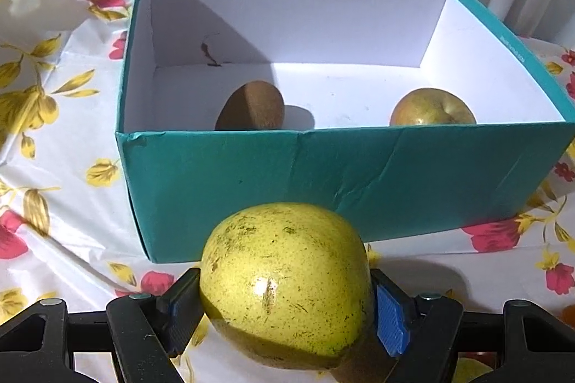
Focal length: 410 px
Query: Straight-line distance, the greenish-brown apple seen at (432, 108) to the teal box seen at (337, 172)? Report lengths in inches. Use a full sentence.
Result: Going straight from the greenish-brown apple to the teal box covers 5.0 inches.
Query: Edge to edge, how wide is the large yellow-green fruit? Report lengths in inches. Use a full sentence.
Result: The span of the large yellow-green fruit from edge to edge is 2.1 inches.
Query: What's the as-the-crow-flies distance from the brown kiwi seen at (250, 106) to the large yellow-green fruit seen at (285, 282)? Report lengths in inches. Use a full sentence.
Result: The direct distance between the brown kiwi and the large yellow-green fruit works out to 7.5 inches.
